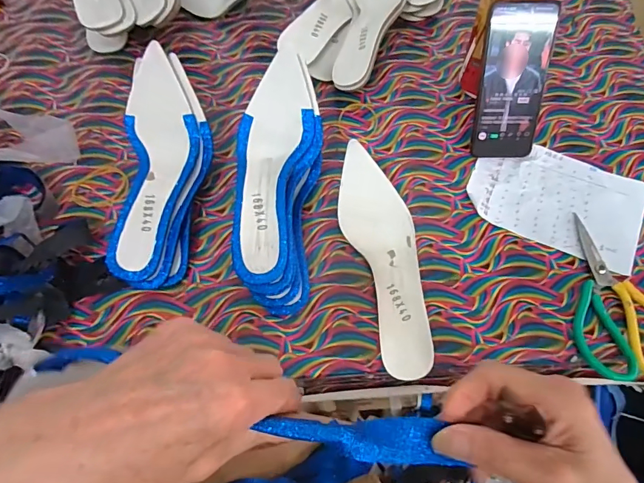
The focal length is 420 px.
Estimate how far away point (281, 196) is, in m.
0.407
